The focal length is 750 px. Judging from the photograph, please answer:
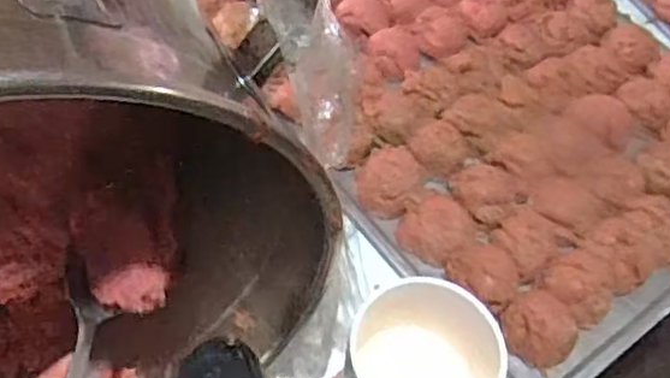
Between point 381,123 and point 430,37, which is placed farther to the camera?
point 430,37

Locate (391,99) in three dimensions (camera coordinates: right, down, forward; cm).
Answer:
(4.3, -6.8, 56.9)

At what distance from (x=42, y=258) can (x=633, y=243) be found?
0.37m

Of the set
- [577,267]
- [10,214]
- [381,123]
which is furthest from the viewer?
[381,123]

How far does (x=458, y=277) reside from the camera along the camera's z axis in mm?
490

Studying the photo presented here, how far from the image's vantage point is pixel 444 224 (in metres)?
0.51

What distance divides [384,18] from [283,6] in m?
0.34

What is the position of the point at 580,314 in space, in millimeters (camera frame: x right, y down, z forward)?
(154, 79, 483)

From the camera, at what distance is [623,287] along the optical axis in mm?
511

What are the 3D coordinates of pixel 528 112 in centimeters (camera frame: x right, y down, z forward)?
(14.8, -5.8, 57.4)

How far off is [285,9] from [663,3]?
47.4 centimetres

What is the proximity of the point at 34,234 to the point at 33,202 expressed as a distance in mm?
17

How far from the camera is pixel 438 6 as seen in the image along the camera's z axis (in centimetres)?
62.6

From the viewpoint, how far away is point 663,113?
1.848 ft

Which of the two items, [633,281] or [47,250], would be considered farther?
[633,281]

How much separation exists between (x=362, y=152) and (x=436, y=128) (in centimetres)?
5.6

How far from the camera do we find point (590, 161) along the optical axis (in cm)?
55.5

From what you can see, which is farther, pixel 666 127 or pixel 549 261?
pixel 666 127

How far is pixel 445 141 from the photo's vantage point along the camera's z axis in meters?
0.54

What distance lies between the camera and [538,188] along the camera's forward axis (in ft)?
1.74

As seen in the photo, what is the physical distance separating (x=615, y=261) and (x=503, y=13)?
8.94 inches

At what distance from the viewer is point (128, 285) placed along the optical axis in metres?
0.34

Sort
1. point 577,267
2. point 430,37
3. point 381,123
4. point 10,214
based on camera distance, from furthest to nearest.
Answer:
point 430,37 → point 381,123 → point 577,267 → point 10,214
